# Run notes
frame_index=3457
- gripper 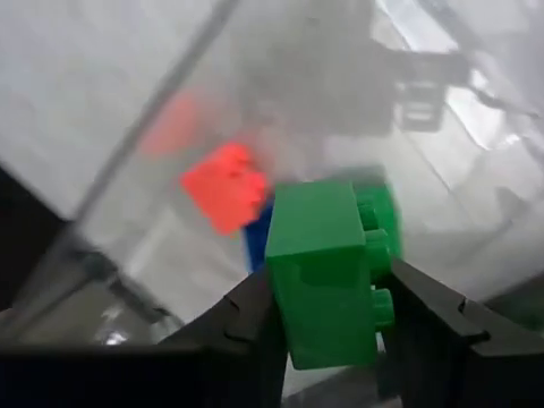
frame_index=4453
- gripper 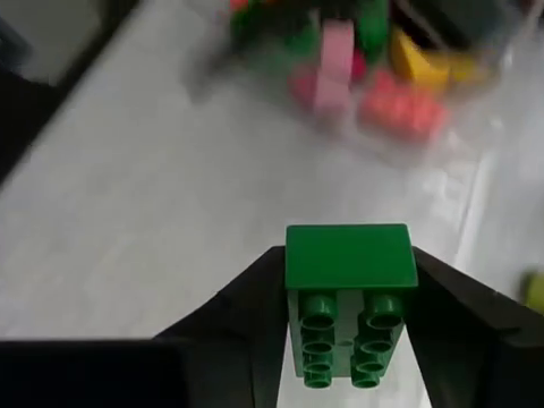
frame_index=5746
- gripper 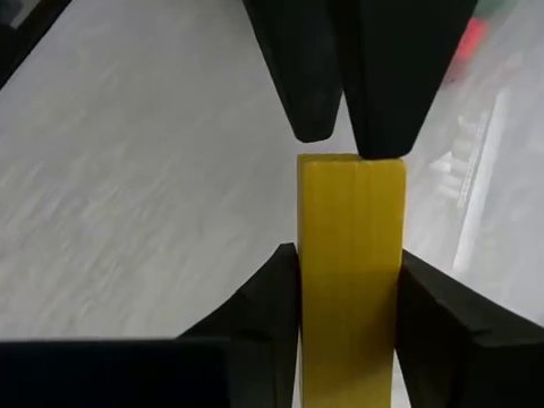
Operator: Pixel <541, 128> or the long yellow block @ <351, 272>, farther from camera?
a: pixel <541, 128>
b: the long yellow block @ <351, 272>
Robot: a
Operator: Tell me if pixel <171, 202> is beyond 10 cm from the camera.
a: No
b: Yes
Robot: b
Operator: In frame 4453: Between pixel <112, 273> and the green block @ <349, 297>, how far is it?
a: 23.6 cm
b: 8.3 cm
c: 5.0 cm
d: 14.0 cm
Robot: a
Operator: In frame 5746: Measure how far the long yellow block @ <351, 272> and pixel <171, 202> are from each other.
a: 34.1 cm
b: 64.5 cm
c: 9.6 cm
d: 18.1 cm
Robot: d
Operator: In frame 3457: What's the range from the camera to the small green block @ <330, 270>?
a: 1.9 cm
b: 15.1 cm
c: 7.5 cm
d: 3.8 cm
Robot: c
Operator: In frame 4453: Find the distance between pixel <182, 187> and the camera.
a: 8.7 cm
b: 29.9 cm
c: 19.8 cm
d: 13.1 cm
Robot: b
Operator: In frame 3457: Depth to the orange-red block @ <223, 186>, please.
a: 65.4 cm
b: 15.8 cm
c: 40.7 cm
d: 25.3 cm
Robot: b
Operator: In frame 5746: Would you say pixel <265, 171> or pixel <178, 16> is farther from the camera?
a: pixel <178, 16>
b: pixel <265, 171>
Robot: a
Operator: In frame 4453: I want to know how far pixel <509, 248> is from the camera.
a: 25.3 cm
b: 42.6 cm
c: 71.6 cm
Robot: a
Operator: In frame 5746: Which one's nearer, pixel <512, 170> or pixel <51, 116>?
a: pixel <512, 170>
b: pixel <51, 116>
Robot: a
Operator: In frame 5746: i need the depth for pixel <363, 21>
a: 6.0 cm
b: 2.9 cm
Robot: a
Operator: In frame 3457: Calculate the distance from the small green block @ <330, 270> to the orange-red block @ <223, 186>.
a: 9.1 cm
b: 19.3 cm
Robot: a
